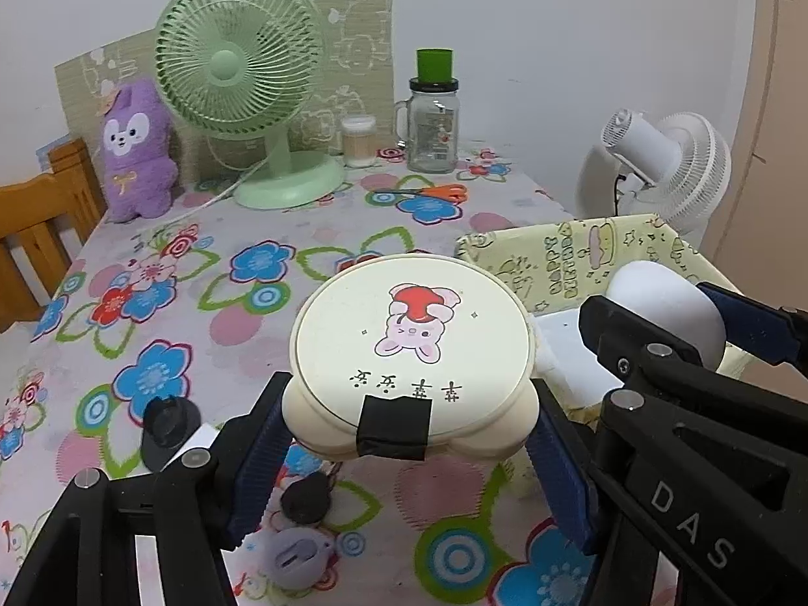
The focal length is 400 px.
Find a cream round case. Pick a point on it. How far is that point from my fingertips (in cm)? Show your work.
Where the fingertips would meet: pixel (405, 380), depth ≈ 13.1 cm
Cream round case: pixel (428, 331), depth ≈ 11.7 cm
Ahead = object depth - fingertip depth = 11.7 - 13.1 = -1.4 cm
Right of the fingertips ≈ 0.7 cm
Down from the fingertips ≈ -1.8 cm
Distance = √(ahead² + right² + down²) = √((-1.4)² + 0.7² + (-1.8)²) = 2.4 cm
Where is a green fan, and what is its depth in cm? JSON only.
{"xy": [240, 46], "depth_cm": 35.1}
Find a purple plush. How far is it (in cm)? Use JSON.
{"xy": [140, 178], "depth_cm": 49.1}
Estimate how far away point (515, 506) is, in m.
0.215
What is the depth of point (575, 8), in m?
0.604
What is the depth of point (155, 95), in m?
0.484
